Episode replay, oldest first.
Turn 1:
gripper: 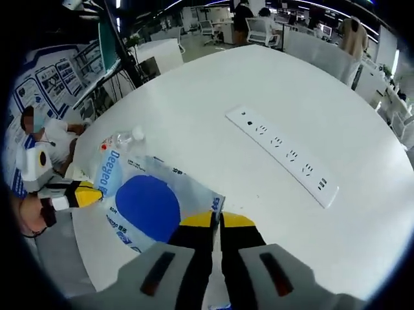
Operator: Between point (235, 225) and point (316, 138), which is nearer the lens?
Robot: point (235, 225)
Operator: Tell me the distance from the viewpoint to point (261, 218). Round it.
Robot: approx. 0.18 metres
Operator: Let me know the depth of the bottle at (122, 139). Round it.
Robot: approx. 0.26 metres
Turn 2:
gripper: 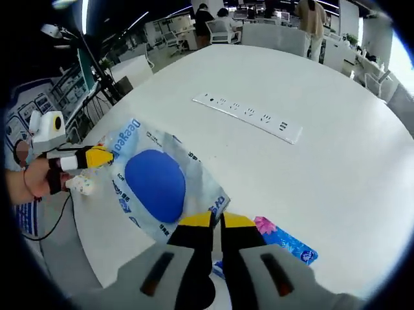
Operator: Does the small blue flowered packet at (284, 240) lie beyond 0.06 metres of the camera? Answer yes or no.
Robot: yes
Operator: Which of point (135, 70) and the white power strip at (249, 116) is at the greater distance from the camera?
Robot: point (135, 70)
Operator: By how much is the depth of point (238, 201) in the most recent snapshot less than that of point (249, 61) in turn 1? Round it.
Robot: 0.29 metres
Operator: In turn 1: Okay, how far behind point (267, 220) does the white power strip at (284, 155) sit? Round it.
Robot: approx. 0.06 metres
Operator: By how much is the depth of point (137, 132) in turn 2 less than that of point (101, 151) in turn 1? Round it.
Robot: 0.06 metres
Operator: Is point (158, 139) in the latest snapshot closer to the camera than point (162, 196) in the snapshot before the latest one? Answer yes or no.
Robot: no
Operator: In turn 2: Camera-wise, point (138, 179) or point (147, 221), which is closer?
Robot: point (147, 221)
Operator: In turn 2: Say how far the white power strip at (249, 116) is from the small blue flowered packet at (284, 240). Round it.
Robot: approx. 0.26 metres
